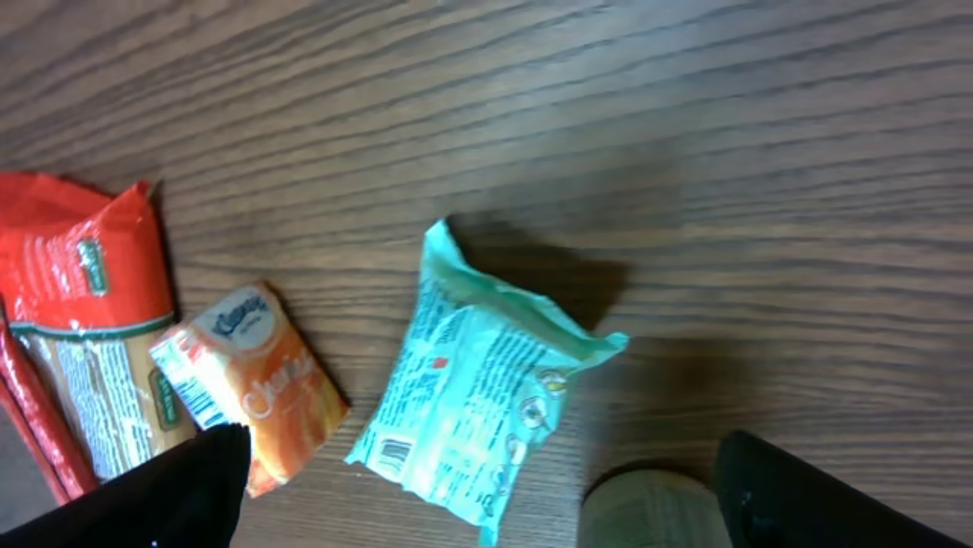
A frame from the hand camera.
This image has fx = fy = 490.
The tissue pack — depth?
19.0 cm.

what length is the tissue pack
7.2 cm.

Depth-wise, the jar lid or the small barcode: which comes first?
The jar lid.

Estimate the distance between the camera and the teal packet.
19.0 cm.

